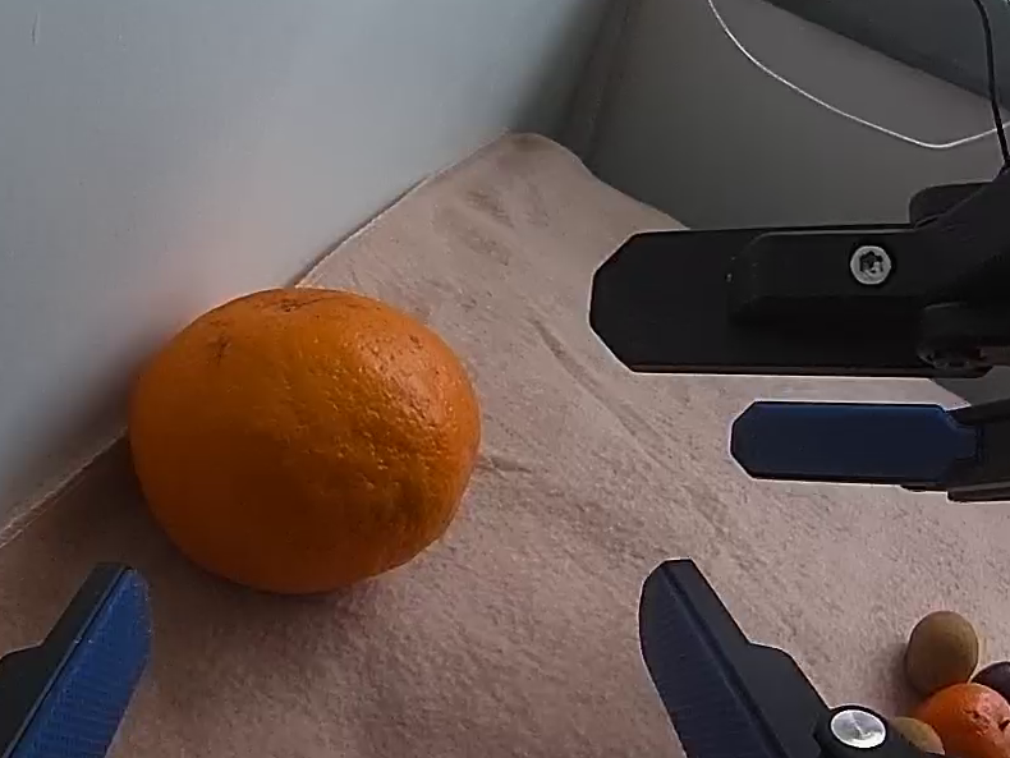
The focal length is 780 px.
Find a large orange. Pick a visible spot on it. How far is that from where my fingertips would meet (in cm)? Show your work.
Where the fingertips would meet: at (396, 565), depth ≈ 13.1 cm
Large orange: at (303, 432), depth ≈ 13.7 cm
Forward = object depth - fingertip depth = 13.7 - 13.1 = 0.6 cm
Right of the fingertips ≈ -1.6 cm
Down from the fingertips ≈ -2.2 cm
Distance = √(forward² + right² + down²) = √(0.6² + (-1.6)² + (-2.2)²) = 2.8 cm
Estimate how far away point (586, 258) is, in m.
0.304
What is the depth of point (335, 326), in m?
0.150
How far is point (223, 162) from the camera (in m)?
0.159
